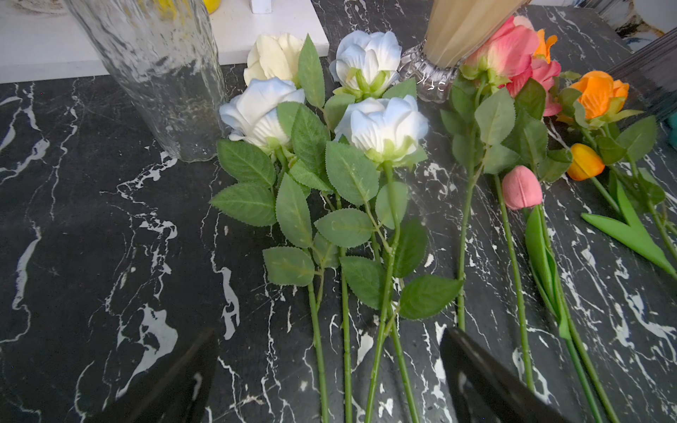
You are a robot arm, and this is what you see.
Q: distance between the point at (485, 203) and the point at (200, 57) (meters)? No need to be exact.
0.31 m
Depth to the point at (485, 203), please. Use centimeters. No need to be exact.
28 cm
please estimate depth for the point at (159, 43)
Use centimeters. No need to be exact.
14 cm
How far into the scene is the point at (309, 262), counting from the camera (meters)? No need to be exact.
0.20 m
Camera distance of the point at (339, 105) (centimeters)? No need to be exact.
26 cm
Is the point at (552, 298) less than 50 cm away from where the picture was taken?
Yes
